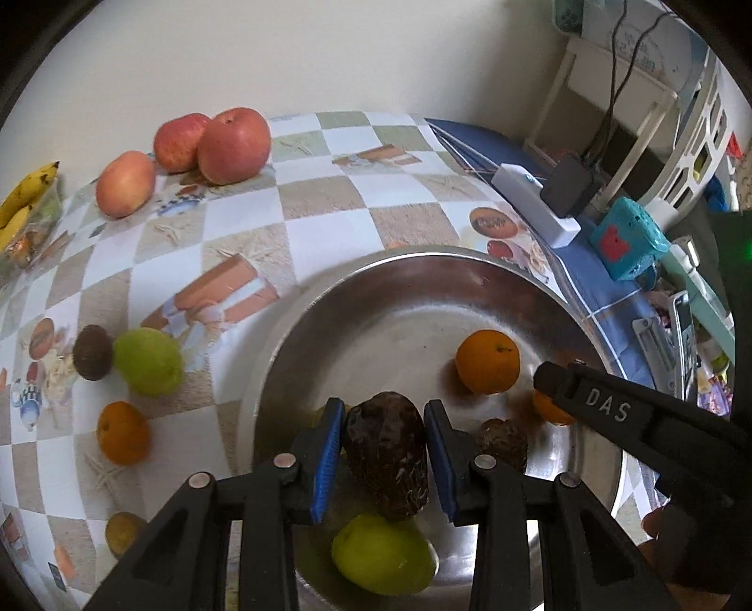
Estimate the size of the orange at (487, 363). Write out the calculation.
Actual span ≈ 3.6 cm
Edge pixels: (482, 330), (493, 393)
Apparent span = √((493 - 482)² + (393 - 330)²) = 64 px
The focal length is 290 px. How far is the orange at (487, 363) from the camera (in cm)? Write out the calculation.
Depth = focal length · actual span / apparent span = 290 · 3.6 / 64 = 16.3 cm
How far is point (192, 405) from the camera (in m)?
0.139
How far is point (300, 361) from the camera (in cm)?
14.5
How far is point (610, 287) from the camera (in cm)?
25.3
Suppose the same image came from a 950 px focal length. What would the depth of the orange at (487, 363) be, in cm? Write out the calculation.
Depth = focal length · actual span / apparent span = 950 · 3.6 / 64 = 53.4 cm
